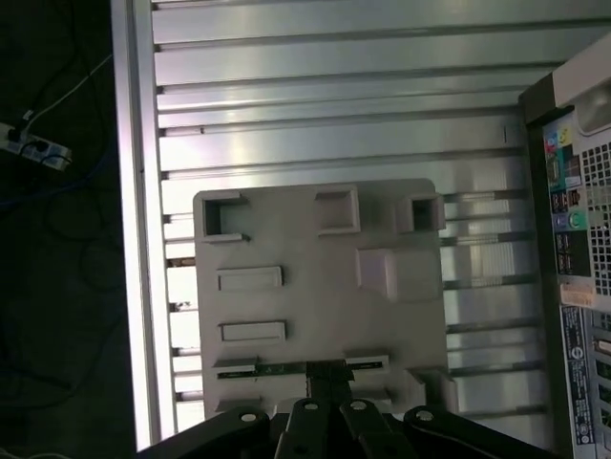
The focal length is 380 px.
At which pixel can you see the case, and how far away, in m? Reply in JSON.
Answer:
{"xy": [582, 287], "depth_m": 0.301}

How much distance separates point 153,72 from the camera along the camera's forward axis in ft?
1.13

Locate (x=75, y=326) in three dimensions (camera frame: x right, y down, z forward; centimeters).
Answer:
(-69.2, 27.7, 113.7)

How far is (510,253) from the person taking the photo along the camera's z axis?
0.35 m

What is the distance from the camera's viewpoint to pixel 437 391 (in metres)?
0.31

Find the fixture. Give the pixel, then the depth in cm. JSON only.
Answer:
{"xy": [315, 287], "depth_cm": 33.3}

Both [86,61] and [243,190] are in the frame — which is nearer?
[243,190]

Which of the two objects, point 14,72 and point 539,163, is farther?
point 14,72

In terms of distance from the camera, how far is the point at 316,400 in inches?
4.75

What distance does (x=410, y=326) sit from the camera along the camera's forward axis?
13.23 inches

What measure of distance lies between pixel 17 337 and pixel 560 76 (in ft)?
4.67

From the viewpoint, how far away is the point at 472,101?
0.35 meters

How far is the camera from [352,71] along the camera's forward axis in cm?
35.1

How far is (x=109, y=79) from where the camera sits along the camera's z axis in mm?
1178

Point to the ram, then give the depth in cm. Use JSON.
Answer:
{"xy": [285, 367], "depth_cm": 32.7}

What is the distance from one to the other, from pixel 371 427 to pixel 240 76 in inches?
12.77

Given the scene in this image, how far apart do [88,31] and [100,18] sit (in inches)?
2.20

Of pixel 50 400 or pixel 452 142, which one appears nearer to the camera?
pixel 452 142

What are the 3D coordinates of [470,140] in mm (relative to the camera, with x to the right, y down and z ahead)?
(155, -88, 350)

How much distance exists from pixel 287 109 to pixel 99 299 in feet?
3.43
